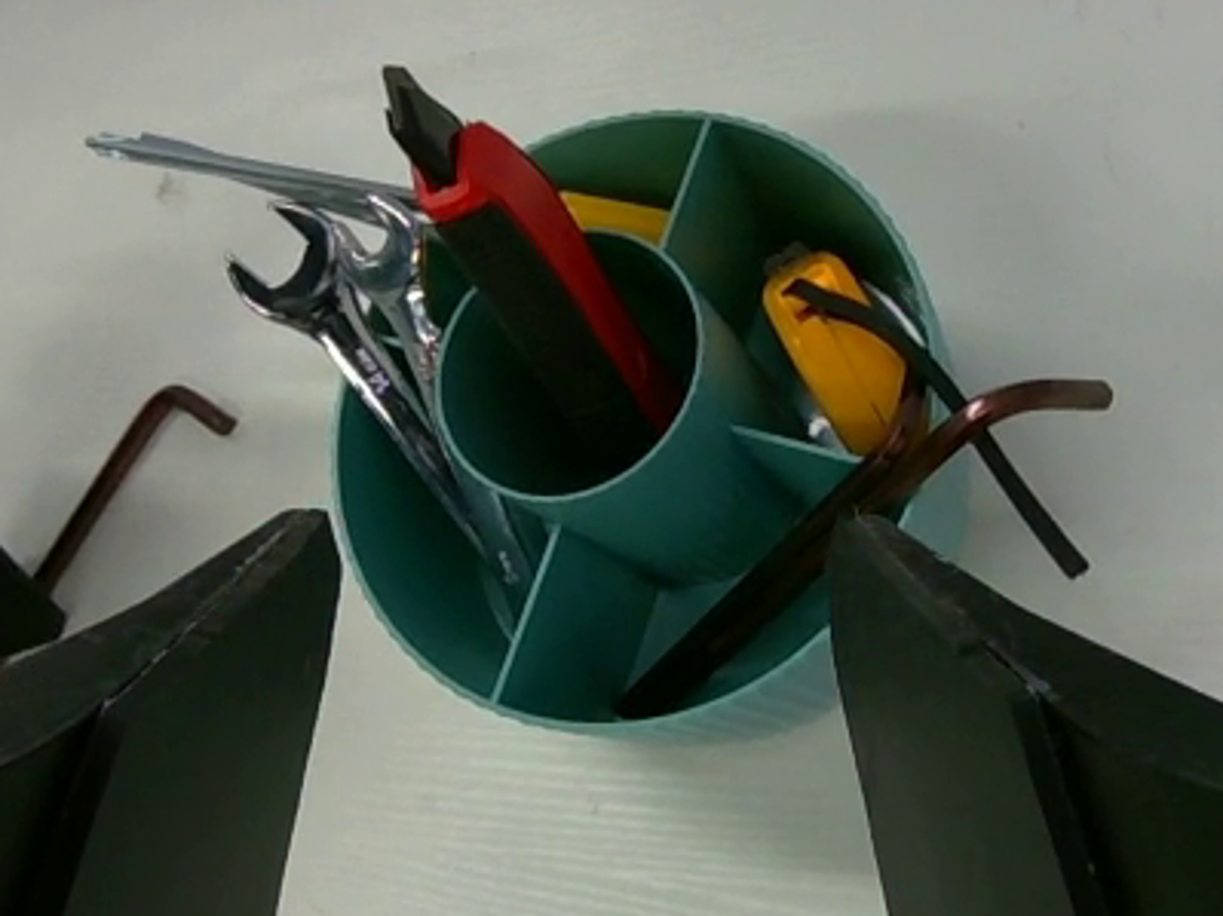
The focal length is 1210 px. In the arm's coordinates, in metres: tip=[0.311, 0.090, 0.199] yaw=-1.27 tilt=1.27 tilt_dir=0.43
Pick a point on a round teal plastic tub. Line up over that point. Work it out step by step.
Round teal plastic tub: pixel (651, 543)
Going straight down, the gripper lands at: (791, 661)
Gap right in the image ~ -0.034 m
Gap up in the image ~ 0.030 m
Image right, in the arm's axes = (cos(yaw), sin(yaw)) = (cos(-1.27), sin(-1.27)) = (0.296, -0.955)
Image up, in the arm's axes = (-sin(yaw), cos(yaw)) = (0.955, 0.296)
Move = gap right * image right + gap up * image up = -0.034 * (0.296, -0.955) + 0.030 * (0.955, 0.296) = (0.019, 0.041) m
Goal = tip + move = (0.311, 0.090) + (0.019, 0.041) = (0.330, 0.131) m
Distance to move = sqrt(0.019**2 + 0.041**2) = 0.045 m
Lined up already (within 0.02 m)? 0.045 >= 0.02, so no
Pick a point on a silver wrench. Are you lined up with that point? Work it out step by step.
Silver wrench: pixel (317, 304)
Going straight down, the gripper lands at: (791, 661)
Gap right in the image ~ -0.107 m
Gap up in the image ~ 0.090 m
Image right, in the arm's axes = (cos(yaw), sin(yaw)) = (cos(-1.27), sin(-1.27)) = (0.296, -0.955)
Image up, in the arm's axes = (-sin(yaw), cos(yaw)) = (0.955, 0.296)
Move = gap right * image right + gap up * image up = -0.107 * (0.296, -0.955) + 0.090 * (0.955, 0.296) = (0.054, 0.129) m
Goal = tip + move = (0.311, 0.090) + (0.054, 0.129) = (0.365, 0.219) m
Distance to move = sqrt(0.054**2 + 0.129**2) = 0.140 m
Lined up (within 0.02 m)? 0.140 >= 0.02, so no
